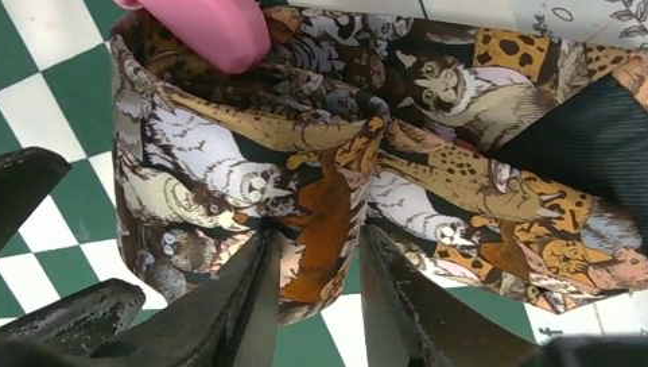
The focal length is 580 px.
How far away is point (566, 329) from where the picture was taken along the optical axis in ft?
0.584

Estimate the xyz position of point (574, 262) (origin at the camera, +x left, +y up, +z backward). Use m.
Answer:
(-0.064, -0.020, -0.150)

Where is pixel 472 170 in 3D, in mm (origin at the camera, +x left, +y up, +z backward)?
(-38, 3, -150)

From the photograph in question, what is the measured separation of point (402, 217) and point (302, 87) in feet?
0.158

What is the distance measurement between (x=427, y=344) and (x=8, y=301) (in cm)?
30.4

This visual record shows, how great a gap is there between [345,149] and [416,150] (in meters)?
0.028

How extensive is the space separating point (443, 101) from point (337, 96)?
2.8 centimetres

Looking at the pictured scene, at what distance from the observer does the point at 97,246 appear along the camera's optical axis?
257mm

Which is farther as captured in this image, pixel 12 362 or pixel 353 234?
pixel 353 234

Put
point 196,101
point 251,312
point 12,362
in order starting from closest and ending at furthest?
point 12,362, point 251,312, point 196,101

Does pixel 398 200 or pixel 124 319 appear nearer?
pixel 124 319

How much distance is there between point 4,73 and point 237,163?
0.490 feet

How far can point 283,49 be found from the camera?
16.7cm

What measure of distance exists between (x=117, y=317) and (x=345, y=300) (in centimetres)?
8.9

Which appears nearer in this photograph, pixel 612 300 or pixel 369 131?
pixel 369 131

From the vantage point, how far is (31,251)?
28.2 cm

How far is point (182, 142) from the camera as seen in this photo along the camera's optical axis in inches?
5.41

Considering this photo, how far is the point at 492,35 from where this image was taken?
141mm

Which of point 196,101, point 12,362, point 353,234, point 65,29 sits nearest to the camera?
point 12,362

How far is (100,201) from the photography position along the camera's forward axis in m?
0.241

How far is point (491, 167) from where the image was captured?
148 mm

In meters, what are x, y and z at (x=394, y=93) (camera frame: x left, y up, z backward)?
(-0.019, 0.025, -0.160)

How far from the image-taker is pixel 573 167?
14.5cm
